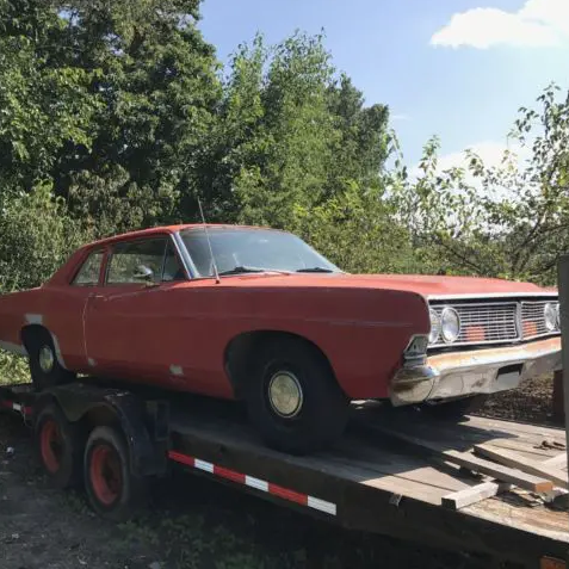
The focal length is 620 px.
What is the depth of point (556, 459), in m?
3.18
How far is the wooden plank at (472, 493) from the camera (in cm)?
268.6
